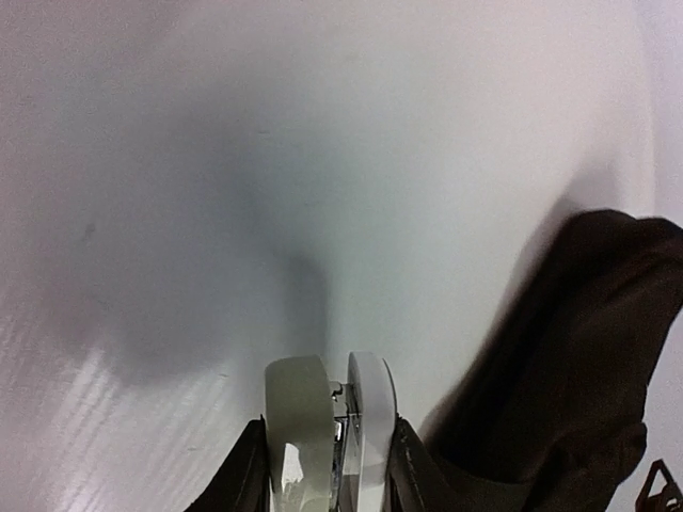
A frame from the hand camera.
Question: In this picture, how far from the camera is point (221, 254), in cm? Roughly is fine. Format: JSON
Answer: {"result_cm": 11}

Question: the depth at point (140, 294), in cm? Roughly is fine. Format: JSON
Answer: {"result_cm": 10}

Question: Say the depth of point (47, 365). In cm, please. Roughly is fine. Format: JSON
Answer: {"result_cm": 8}

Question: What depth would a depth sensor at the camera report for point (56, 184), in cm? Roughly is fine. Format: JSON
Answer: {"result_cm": 8}

